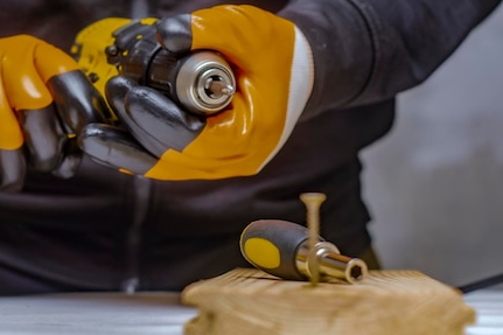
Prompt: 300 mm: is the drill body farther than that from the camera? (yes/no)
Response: yes

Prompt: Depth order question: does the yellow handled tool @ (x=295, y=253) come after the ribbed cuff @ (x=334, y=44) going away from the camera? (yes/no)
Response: no

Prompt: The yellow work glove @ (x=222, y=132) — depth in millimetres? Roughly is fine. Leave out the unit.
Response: 724

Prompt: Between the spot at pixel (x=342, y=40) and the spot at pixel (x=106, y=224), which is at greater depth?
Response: spot at pixel (x=106, y=224)

